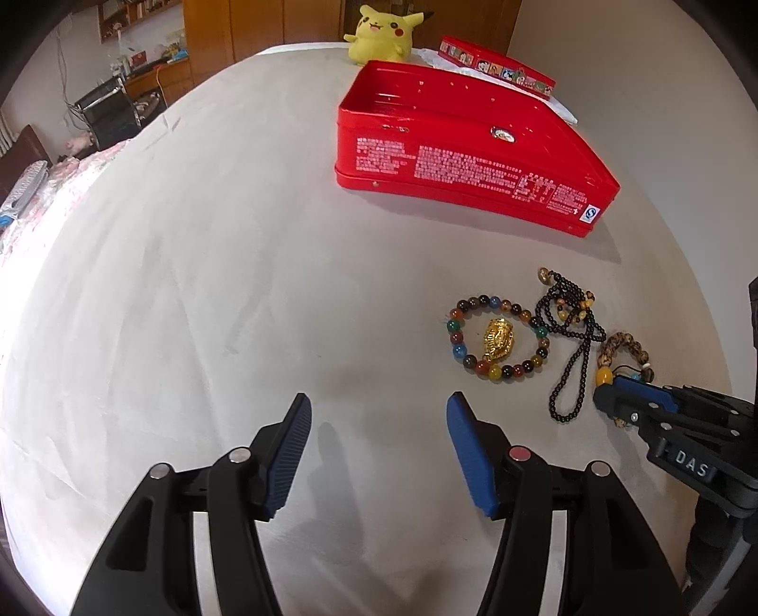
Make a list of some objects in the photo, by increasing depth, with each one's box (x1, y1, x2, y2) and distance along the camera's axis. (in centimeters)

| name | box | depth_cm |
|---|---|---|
| colorful bead bracelet | [447, 295, 550, 381] | 16.1 |
| red metal box | [335, 61, 619, 237] | 16.4 |
| black bead necklace | [533, 268, 606, 423] | 17.7 |

